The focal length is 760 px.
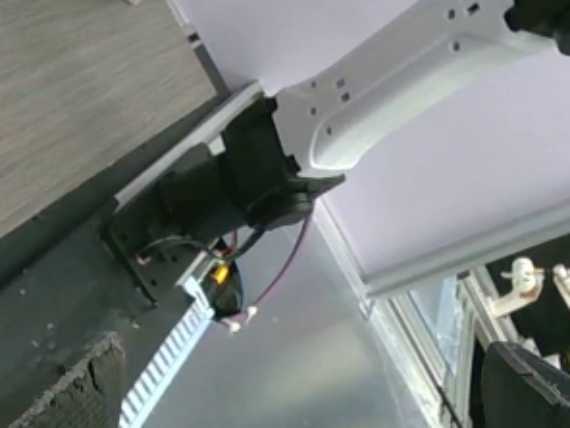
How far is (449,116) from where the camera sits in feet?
2.836

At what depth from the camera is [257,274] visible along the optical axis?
0.730m

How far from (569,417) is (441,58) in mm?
372

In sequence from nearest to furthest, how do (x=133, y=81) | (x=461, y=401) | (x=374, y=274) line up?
(x=133, y=81)
(x=374, y=274)
(x=461, y=401)

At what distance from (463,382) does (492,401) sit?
1.093 metres

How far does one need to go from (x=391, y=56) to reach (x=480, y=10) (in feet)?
0.225

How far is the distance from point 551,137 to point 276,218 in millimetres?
412

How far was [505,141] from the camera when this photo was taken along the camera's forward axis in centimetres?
85.9

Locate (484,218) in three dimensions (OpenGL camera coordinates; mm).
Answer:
(241, -6, -902)

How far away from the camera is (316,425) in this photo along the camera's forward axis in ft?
2.357

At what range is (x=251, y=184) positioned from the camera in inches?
22.52

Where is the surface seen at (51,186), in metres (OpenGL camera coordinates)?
(-0.159, 0.019, -0.528)

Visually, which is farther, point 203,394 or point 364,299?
point 364,299

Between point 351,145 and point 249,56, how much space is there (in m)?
0.407

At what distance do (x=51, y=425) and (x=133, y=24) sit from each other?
0.646 metres

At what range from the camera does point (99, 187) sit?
57.6 cm

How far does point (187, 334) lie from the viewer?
0.593 metres

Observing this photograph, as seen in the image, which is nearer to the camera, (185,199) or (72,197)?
(72,197)

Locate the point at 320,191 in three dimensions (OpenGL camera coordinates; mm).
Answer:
(28, 16, -578)

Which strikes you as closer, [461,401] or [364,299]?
[364,299]

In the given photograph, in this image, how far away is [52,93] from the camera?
22.39 inches

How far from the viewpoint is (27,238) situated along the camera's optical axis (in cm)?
49.4

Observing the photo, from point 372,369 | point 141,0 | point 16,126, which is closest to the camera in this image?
point 16,126
